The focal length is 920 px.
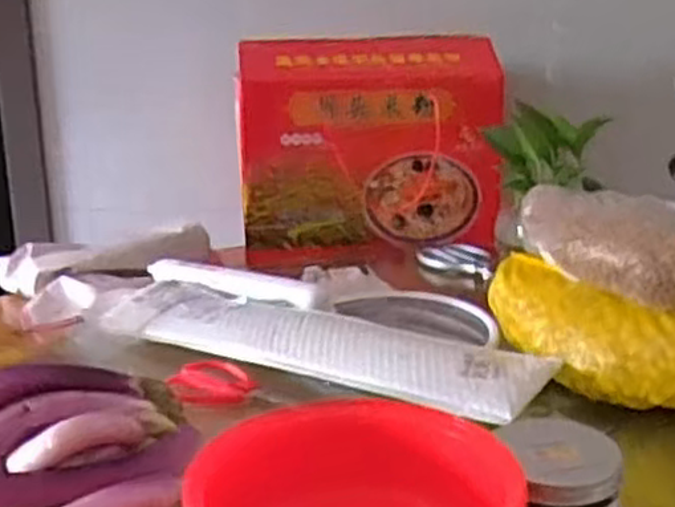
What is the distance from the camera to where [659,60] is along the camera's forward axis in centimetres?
174.9

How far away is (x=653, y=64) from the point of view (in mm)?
1758

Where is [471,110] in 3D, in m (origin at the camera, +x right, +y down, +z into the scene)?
(0.191, -0.204, 1.315)

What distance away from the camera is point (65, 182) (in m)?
1.587

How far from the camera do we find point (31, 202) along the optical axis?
1.583 meters

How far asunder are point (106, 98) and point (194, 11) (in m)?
0.214

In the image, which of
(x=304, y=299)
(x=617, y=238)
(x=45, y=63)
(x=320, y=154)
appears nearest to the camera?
(x=617, y=238)

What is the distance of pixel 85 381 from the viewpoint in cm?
73.2

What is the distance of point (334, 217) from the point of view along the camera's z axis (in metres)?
1.345

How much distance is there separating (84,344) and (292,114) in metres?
0.457

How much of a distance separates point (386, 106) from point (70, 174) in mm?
600

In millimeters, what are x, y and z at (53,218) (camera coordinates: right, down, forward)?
(-486, -60, 1590)

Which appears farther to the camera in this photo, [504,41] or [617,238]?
[504,41]

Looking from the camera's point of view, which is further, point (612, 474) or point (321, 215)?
point (321, 215)

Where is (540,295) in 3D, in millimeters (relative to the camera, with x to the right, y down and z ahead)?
(193, 40, 872)

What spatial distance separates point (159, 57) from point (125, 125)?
129 millimetres

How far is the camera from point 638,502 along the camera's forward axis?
2.705 ft

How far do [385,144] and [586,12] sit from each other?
70.9 centimetres

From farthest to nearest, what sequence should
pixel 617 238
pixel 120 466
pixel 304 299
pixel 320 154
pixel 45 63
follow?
pixel 45 63
pixel 320 154
pixel 304 299
pixel 617 238
pixel 120 466

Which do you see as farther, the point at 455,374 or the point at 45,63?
the point at 45,63

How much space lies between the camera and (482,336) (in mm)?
962

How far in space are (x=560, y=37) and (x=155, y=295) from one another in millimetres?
1132

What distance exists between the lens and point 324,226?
4.417 ft
